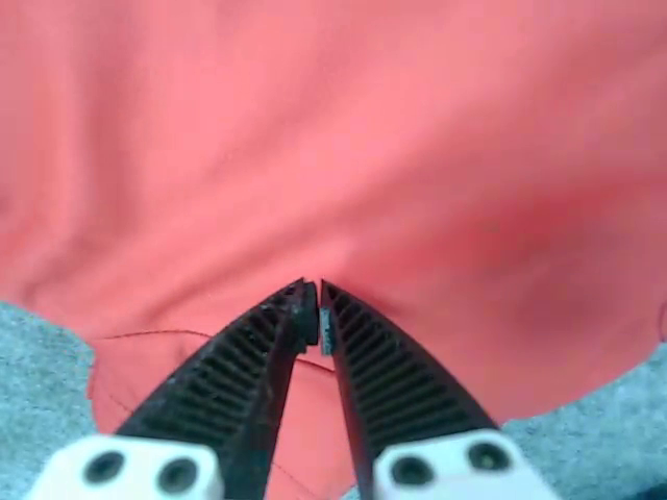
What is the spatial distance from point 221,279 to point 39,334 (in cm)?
7.7

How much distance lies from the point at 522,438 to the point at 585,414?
0.078 feet

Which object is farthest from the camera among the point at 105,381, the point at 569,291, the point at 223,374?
the point at 105,381

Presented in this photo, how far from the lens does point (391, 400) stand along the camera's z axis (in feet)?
0.30

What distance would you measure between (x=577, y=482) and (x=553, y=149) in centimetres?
14.3

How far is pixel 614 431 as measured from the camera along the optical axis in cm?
17.3

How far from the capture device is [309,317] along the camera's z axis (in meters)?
0.13

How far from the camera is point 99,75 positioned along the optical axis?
0.12 m

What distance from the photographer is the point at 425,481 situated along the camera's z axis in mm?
74

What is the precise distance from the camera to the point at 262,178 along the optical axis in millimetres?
135

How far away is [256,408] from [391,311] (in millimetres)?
69

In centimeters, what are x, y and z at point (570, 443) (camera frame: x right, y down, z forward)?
(9.1, 7.5, 17.7)

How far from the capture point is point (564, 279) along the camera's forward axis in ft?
0.46

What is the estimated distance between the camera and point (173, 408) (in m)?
0.09

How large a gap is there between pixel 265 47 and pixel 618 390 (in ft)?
0.52

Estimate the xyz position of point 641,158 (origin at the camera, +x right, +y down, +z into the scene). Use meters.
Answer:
(0.080, -0.021, 0.121)

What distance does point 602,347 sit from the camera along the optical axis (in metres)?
0.15

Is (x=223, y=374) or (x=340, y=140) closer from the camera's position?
(x=223, y=374)

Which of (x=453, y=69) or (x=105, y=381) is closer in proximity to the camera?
(x=453, y=69)

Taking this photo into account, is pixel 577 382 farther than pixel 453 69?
Yes

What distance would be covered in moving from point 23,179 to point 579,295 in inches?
6.67

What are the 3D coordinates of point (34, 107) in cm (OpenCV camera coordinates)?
(-8.0, -3.7, 13.0)

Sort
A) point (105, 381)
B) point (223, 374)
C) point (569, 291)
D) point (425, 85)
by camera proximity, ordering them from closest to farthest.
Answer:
point (223, 374) → point (425, 85) → point (569, 291) → point (105, 381)
